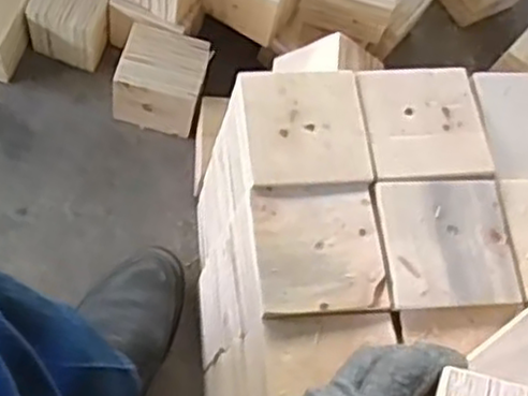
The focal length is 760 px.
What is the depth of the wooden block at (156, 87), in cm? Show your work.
Opposite edges: (171, 32), (143, 128)
Real size ≈ 11.4 cm
Size in the image = √((171 − 143)² + (128 − 32)²) = 100 px
Depth = focal length × real size / size in the image = 760 × 11.4 / 100 = 86.6 cm
